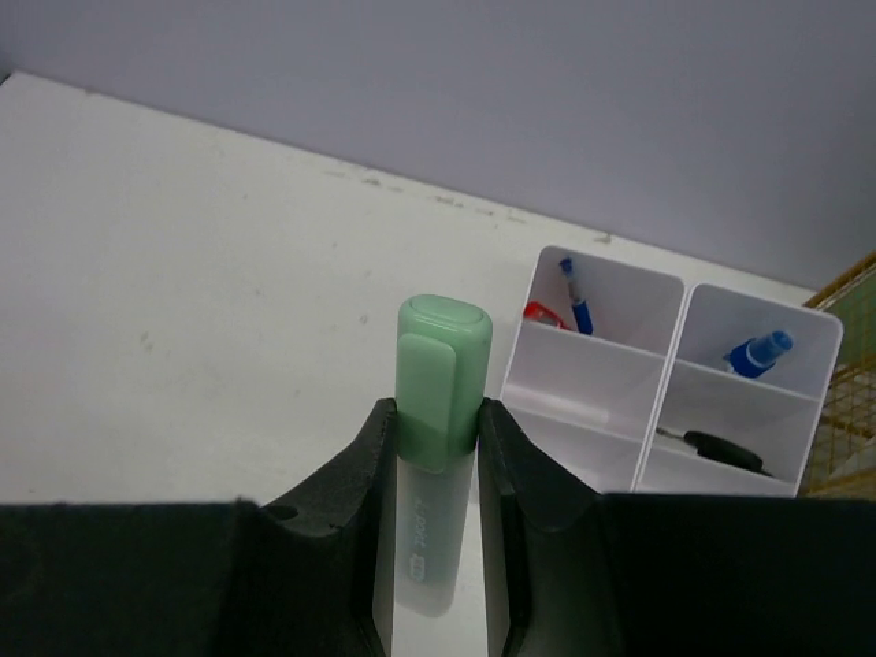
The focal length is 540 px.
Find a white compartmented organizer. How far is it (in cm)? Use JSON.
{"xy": [591, 397], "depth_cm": 41.5}
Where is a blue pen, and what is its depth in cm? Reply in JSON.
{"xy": [579, 307], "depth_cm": 36.3}
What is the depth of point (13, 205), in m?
0.50
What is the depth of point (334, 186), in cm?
52.5
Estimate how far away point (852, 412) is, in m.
0.33
